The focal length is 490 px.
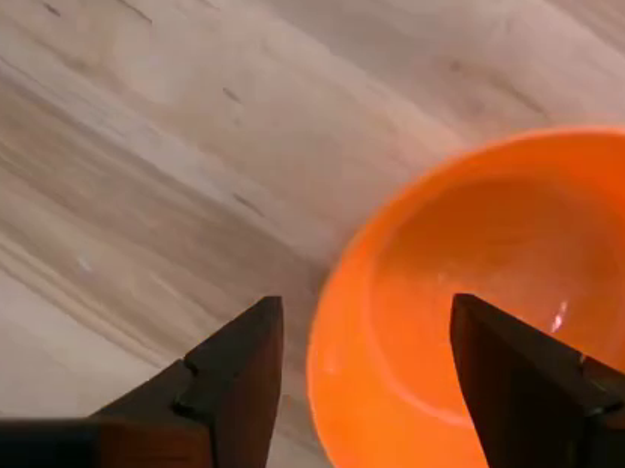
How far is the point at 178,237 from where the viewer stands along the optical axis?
16.2 cm

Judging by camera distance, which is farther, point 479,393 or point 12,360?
point 12,360

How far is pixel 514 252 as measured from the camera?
15.1cm

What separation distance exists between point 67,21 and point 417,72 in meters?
0.11

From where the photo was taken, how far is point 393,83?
14.5 centimetres

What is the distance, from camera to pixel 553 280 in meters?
0.15

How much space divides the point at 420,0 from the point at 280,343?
10.6 centimetres

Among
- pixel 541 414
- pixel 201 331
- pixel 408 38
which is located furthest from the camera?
pixel 201 331

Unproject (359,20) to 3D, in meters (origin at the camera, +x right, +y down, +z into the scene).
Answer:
(0.014, -0.063, 0.140)

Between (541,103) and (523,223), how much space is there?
0.04 m

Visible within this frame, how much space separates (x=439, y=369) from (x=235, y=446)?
0.11 meters

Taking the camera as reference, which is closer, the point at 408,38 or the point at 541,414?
the point at 541,414

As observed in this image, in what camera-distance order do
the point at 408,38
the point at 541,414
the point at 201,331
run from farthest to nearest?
1. the point at 201,331
2. the point at 408,38
3. the point at 541,414

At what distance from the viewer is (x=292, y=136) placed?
0.494 feet

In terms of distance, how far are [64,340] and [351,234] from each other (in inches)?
4.32

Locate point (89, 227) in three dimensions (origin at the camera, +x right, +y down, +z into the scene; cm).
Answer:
(-7.4, -0.2, 16.2)

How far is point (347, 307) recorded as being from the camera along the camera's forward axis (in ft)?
0.50

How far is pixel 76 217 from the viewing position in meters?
0.16

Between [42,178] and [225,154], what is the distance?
6.1 cm

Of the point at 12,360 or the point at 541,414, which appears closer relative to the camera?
the point at 541,414

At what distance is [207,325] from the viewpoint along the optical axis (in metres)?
0.17

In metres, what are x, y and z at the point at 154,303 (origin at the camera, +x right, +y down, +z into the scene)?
(-0.054, 0.024, 0.169)

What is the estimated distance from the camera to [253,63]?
14.6 cm
